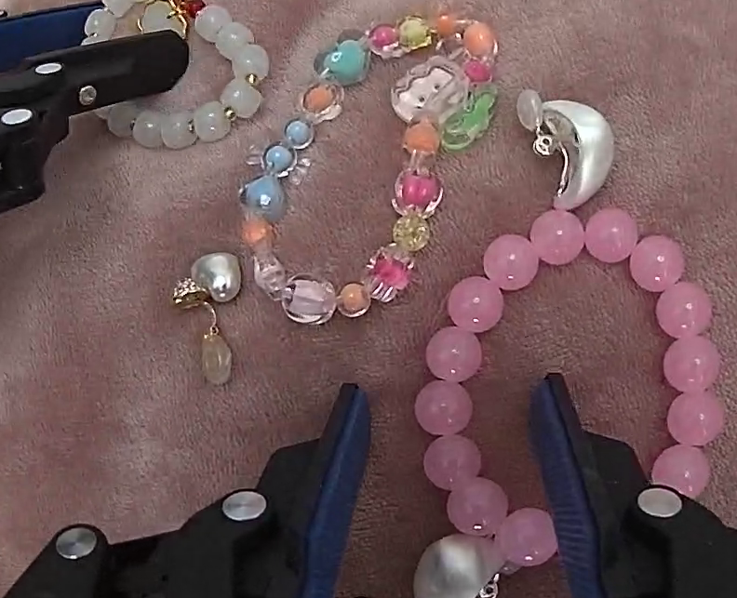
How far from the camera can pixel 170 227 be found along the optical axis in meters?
0.14

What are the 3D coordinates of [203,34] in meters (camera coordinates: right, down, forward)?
(-0.050, -0.074, 0.147)

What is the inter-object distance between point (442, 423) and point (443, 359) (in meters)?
0.01

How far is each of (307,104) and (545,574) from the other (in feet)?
0.40

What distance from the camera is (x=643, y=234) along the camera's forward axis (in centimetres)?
11.2

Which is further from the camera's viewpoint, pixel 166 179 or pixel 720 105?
pixel 166 179

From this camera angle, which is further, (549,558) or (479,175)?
(479,175)

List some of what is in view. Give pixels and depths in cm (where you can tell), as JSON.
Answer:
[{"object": "silver shell earring", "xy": [454, 579], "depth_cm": 10.4}, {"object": "multicoloured bracelet", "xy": [362, 170]}, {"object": "pink bead bracelet", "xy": [569, 367]}]

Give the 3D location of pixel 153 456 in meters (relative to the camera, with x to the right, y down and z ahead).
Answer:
(-0.050, 0.036, 0.122)

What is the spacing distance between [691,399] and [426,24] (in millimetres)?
112

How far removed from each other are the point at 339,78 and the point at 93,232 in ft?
0.25

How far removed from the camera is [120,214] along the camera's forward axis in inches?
5.43

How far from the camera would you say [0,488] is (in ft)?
0.40

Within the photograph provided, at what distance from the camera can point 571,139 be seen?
116 millimetres

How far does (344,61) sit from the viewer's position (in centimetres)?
13.5

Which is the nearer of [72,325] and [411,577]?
[411,577]

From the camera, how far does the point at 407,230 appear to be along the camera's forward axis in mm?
124

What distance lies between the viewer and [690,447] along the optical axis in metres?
0.10
